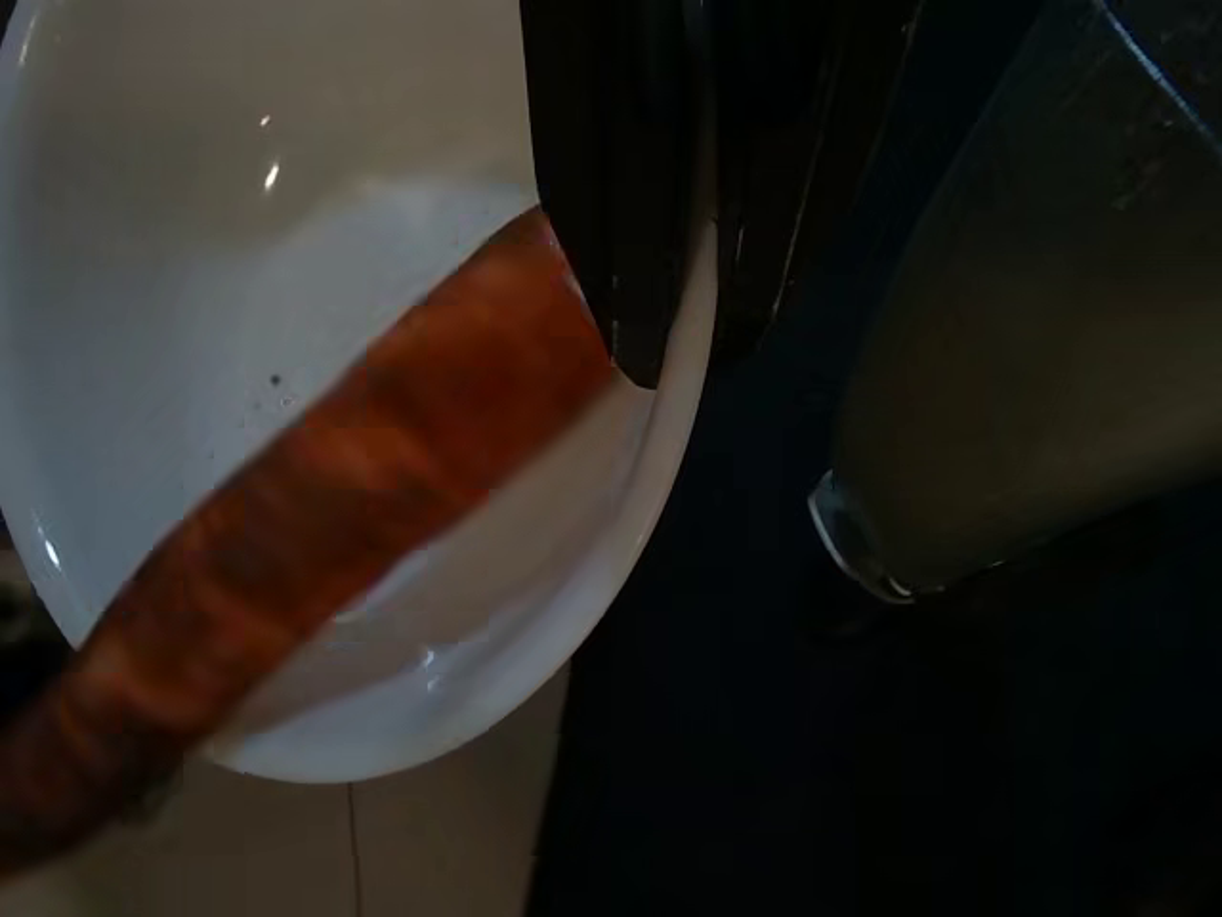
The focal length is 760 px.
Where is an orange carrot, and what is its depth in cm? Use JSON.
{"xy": [361, 497], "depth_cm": 12.0}
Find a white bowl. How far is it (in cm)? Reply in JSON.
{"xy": [287, 247], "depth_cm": 16.3}
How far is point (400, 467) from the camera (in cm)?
11.8
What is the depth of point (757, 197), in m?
0.067
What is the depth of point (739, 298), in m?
0.076
